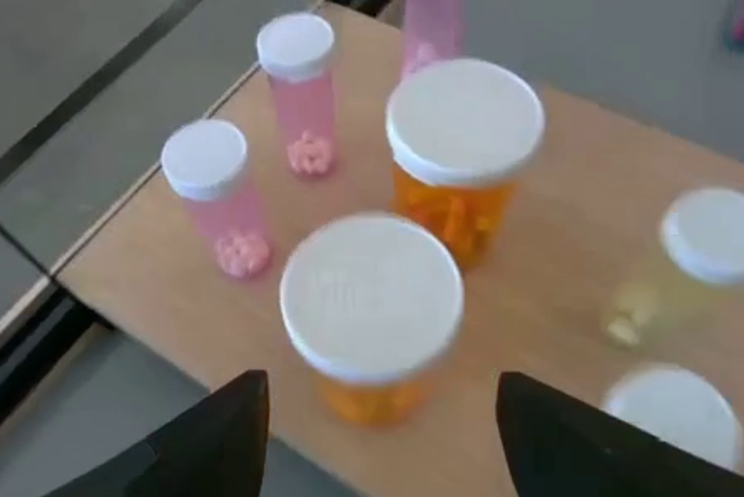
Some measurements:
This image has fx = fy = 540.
Input: Could a parallel gripper set to 3 cm close around the white cap located at (370,286)? True or false?
Output: False
Input: Could a parallel gripper set to 4 cm close around the small pink bottle located at (203,158)? True or false?
Output: True
Input: Out of the white cap located at (370,286) and the small pink bottle located at (203,158), which is closer in? Answer in a sentence.
Output: The white cap is closer to the camera.
Input: The small pink bottle located at (203,158) and the white cap located at (370,286): distance? Answer in a sentence.
Output: The distance is about 6.9 cm.
